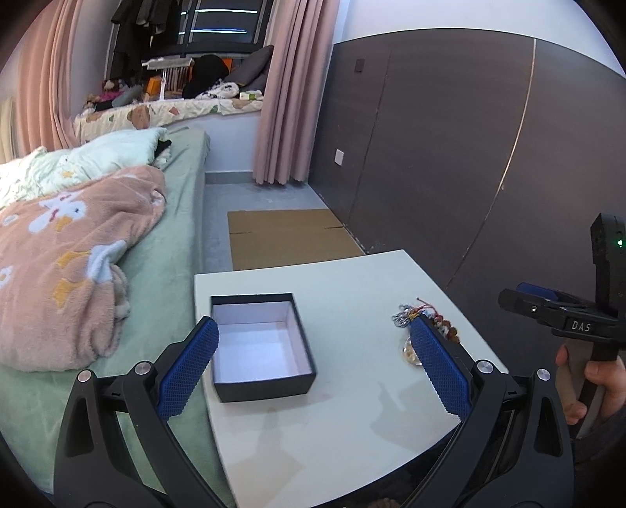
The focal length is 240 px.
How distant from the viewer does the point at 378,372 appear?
0.954 feet

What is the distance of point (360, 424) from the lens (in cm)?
22.7

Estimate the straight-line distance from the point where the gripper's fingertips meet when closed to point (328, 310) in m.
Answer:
0.248

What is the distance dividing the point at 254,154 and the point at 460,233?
1.429 m

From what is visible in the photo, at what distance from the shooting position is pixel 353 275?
0.447m

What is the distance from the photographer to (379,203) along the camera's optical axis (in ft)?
3.809

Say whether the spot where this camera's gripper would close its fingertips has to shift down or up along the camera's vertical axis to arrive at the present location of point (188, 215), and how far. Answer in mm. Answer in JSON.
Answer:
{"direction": "up", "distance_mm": 122}

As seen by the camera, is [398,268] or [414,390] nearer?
[414,390]

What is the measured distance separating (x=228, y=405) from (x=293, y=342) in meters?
0.118

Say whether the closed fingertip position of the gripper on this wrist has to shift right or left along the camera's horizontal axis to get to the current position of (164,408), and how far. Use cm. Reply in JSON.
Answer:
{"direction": "left", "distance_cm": 4.7}

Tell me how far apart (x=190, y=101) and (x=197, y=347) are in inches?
71.42

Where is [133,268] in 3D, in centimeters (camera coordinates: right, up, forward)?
(-32.9, -3.3, 34.9)

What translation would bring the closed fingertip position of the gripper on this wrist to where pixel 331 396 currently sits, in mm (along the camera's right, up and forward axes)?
(23, -144, 125)

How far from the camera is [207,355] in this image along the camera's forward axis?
0.091m

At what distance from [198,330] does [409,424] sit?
0.286 meters

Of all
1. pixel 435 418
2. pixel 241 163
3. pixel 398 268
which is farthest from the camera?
pixel 241 163

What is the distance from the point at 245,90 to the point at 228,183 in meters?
0.752

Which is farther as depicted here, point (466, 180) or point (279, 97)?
point (279, 97)

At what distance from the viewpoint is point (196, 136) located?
45.91 inches

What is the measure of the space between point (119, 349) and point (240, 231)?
1091 mm

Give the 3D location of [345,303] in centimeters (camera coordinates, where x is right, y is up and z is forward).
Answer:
(5.2, -8.6, 38.7)

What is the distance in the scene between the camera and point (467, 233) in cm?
71.2

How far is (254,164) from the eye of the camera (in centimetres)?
165.2

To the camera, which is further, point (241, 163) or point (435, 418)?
point (241, 163)

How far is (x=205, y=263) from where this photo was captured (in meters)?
1.035

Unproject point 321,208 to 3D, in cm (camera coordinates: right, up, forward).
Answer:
(5.5, 29.1, 165.7)

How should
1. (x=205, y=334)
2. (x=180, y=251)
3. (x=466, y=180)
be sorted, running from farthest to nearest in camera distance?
(x=466, y=180) > (x=180, y=251) > (x=205, y=334)
